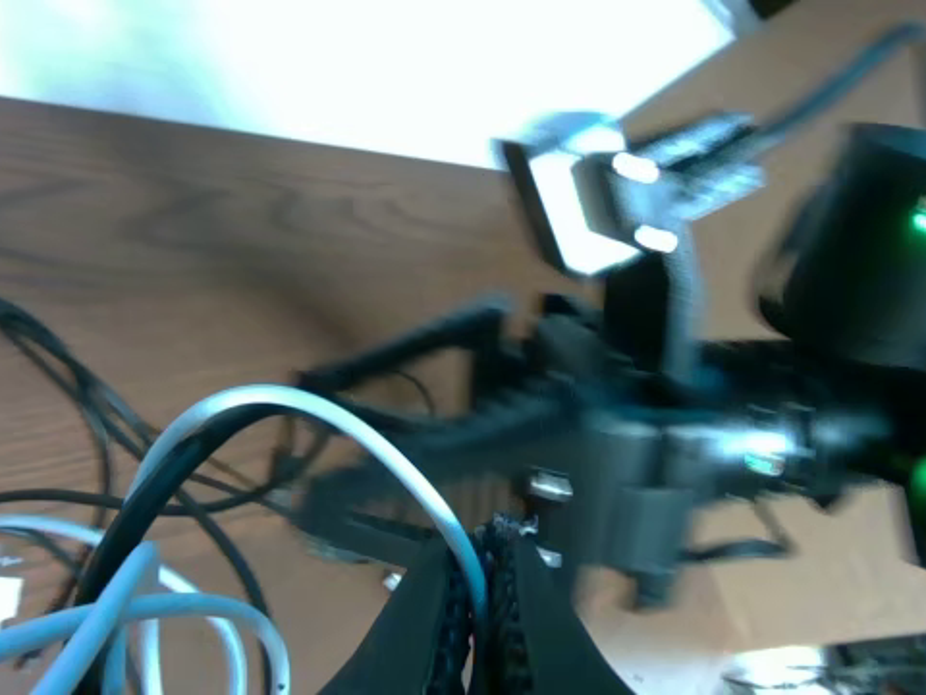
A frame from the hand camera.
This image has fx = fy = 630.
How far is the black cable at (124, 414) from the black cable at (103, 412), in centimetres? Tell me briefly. Around 1.3 cm, point to point.
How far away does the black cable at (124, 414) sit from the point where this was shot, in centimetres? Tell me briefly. About 41.5 cm.
